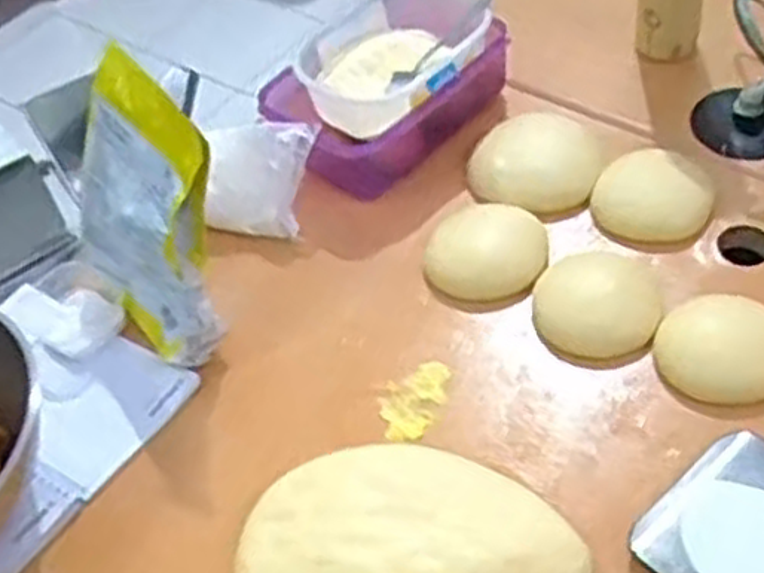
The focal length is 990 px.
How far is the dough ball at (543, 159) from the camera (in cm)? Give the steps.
Opposite edges: (467, 165), (604, 165)
Actual size ≈ 12.6 cm
Apparent size = 604 − 467 = 137 px
Depth = focal length × actual size / apparent size = 990 × 12.6 / 137 = 91.1 cm
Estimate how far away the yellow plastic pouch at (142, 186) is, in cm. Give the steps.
Opposite edges: (136, 62), (156, 354)
Actual size ≈ 22.3 cm
Apparent size = √((156 − 136)² + (354 − 62)²) = 293 px
Depth = focal length × actual size / apparent size = 990 × 22.3 / 293 = 75.3 cm
